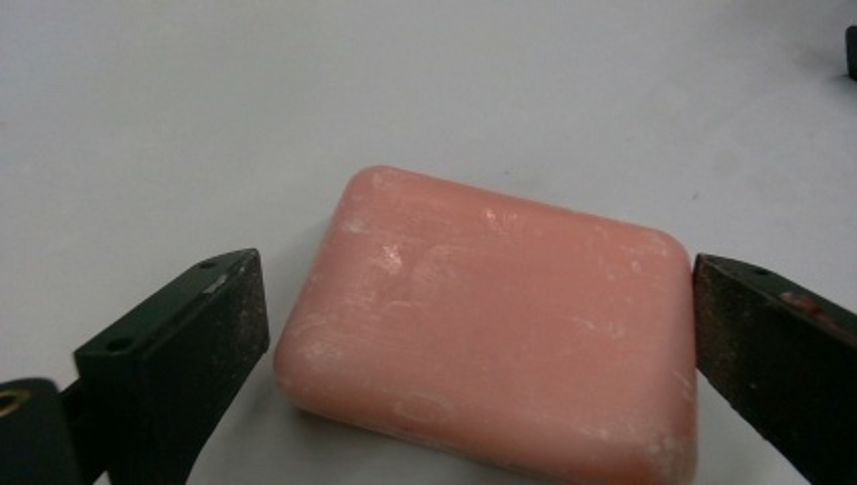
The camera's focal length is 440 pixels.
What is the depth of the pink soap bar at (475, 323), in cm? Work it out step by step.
True size ≈ 7.4 cm
Edges: (305, 284), (694, 375)
Size in the image = sqrt((694 - 305)^2 + (375 - 284)^2) = 400 px
Depth = focal length * true size / size in the image = 440 * 7.4 / 400 = 8.1 cm
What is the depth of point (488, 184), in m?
0.131
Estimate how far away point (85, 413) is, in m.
0.056
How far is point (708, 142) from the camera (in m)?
0.146
